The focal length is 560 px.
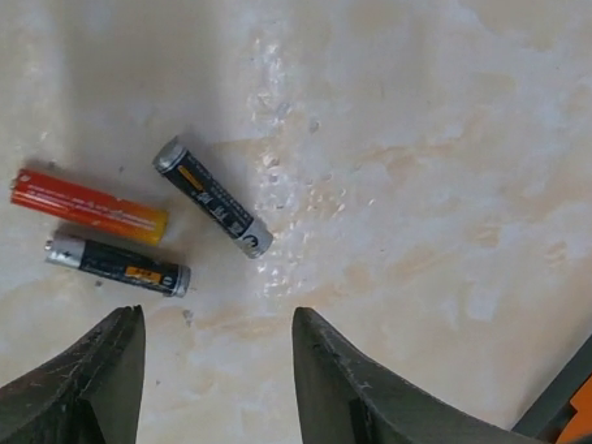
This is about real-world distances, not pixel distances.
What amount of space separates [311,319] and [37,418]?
6.9cm

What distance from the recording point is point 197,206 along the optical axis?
167 mm

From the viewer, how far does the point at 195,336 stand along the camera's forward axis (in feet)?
0.605

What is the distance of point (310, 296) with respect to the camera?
7.47 inches

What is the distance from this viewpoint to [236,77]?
0.514 ft

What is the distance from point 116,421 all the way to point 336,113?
0.105m

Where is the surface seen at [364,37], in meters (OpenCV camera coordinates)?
(0.019, -0.052, 0.162)

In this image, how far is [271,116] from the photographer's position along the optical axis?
0.536 feet

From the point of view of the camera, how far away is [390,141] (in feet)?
0.577

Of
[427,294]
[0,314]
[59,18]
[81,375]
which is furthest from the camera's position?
[427,294]

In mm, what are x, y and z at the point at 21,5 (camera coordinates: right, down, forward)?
(-69, -55, 136)

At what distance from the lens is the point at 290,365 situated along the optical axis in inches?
7.80

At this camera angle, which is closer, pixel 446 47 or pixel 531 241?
pixel 446 47

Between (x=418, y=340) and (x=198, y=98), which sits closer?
(x=198, y=98)

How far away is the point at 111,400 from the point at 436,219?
125mm

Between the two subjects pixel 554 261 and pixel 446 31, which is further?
pixel 554 261

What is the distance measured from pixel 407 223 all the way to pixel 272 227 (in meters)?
0.045

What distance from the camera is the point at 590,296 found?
220mm

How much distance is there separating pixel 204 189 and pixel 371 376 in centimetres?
8.0

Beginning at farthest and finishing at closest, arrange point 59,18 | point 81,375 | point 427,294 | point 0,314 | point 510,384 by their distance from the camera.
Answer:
1. point 510,384
2. point 427,294
3. point 0,314
4. point 59,18
5. point 81,375

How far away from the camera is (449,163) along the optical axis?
0.603 feet

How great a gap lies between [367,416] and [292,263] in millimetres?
106

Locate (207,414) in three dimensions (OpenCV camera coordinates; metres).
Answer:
(-0.032, 0.069, 0.198)
